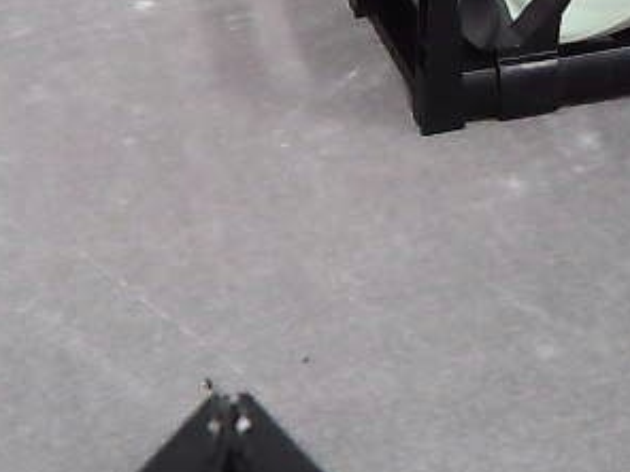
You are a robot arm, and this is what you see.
- I need the actual distance from the surface at 384,162 to the surface at 496,3, not the on-screen one. Give it in cm. Round it. Leave out the unit.
= 9
- Give the 3D distance separating the surface at 339,171 and the surface at 305,432. Give it in cm. Round it. Leave out the unit.
= 12
- Compute the depth of the surface at 122,113 in camera coordinates. Give it in cm. Round it. Leave out the unit.
= 39
- Please compute the straight-line distance between the surface at 22,15 and the surface at 122,113. Give it in cm. Round it. Leave out the unit.
= 12
- does the camera sit more than 31 cm from the surface at 22,15
= Yes
